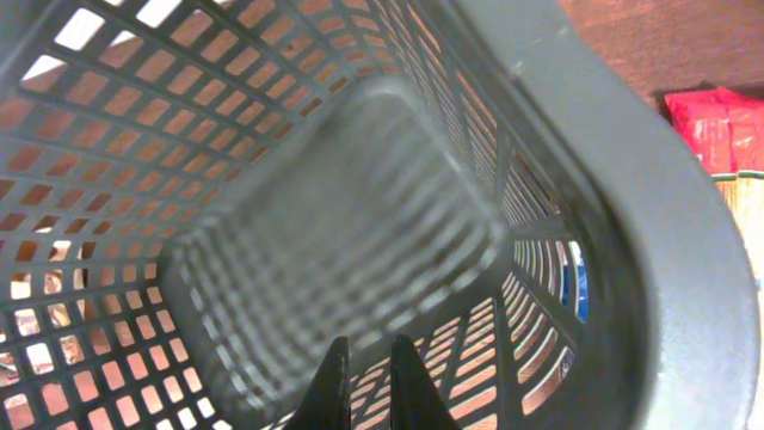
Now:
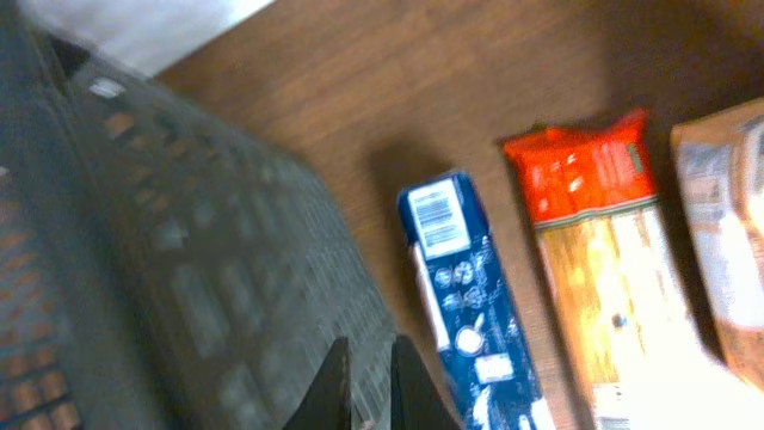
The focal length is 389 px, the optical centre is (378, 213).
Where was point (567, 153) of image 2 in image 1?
[739, 112]
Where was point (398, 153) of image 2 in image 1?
hidden
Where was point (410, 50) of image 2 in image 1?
out of view
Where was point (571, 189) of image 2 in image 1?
[737, 145]
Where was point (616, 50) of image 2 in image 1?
out of view
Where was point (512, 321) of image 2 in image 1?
hidden
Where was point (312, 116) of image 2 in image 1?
hidden
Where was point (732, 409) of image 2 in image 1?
out of view
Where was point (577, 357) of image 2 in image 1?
hidden
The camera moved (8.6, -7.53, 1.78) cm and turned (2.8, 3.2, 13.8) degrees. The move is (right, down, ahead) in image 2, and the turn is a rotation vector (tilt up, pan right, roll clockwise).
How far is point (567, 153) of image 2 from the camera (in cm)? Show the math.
Match in image 1: (739, 112)
Lens distortion: small
Corrected for the turn = (739, 112) rotated by (-2.8, -3.2, -13.8) degrees = (666, 61)
Parallax in x = 666 - 567 = 99 px
Pixels from centre = 666 - 378 = 288 px
Depth = (focal length × move right - pixels from centre × move ahead) / parallax = (389 × 8.6 - 288 × 1.78) / 99 = (3345.4 - 512.64) / 99 = 2832.76 / 99 = 28.6 cm
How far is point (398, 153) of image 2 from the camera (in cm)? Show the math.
Match in image 1: hidden, so can't triangulate
Depth ≈ 34.3 cm
